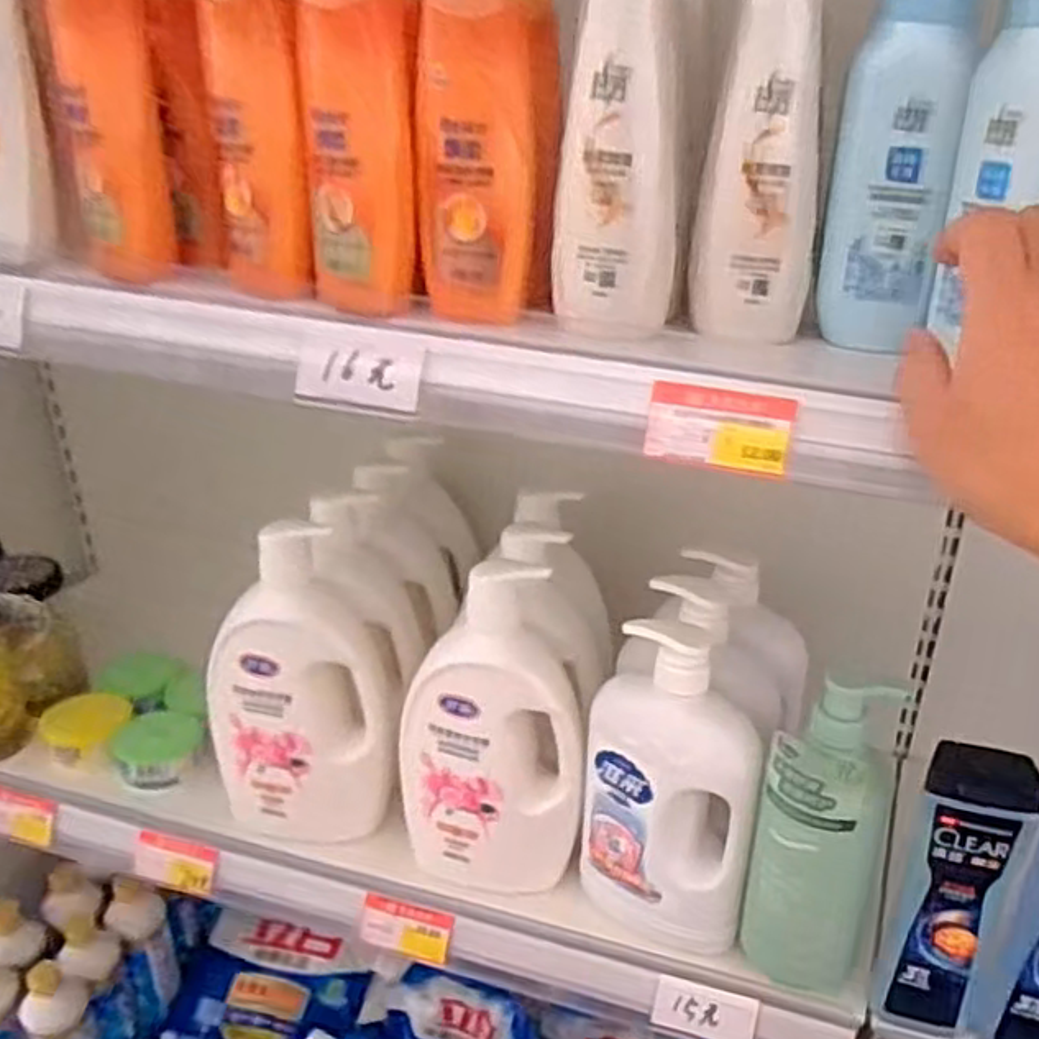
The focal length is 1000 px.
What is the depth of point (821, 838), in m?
0.610
